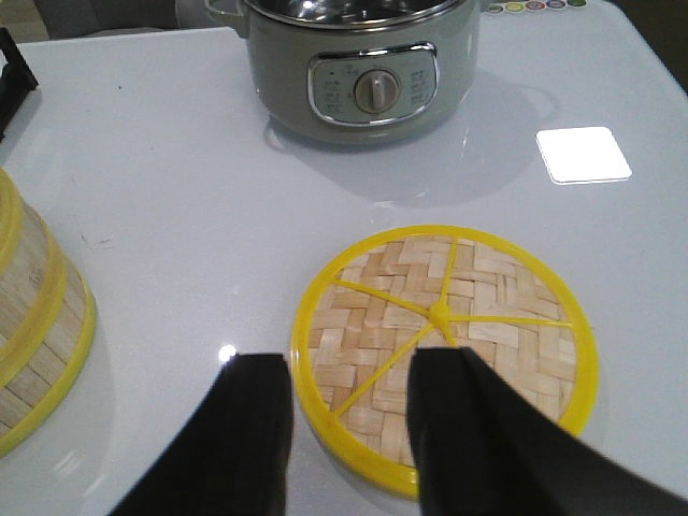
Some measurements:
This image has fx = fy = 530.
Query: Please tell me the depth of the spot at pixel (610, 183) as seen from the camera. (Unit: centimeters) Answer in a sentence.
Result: From the viewpoint of this photo, the spot at pixel (610, 183) is 51 cm away.
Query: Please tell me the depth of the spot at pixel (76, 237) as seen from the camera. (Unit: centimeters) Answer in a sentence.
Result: From the viewpoint of this photo, the spot at pixel (76, 237) is 51 cm away.
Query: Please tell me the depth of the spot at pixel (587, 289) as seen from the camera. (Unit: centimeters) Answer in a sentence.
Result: From the viewpoint of this photo, the spot at pixel (587, 289) is 43 cm away.
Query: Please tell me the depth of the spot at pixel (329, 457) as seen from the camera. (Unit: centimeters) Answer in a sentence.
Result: From the viewpoint of this photo, the spot at pixel (329, 457) is 36 cm away.
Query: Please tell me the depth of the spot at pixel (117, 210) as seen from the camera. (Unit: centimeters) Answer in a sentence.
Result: From the viewpoint of this photo, the spot at pixel (117, 210) is 53 cm away.
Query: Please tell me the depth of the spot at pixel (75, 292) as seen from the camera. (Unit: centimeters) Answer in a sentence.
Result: From the viewpoint of this photo, the spot at pixel (75, 292) is 42 cm away.
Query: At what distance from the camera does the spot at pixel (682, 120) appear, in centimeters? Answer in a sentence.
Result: Along the camera's viewing axis, the spot at pixel (682, 120) is 56 cm out.
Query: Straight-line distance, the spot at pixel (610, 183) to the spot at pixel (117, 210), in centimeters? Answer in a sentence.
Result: The actual distance between the spot at pixel (610, 183) and the spot at pixel (117, 210) is close to 48 cm.
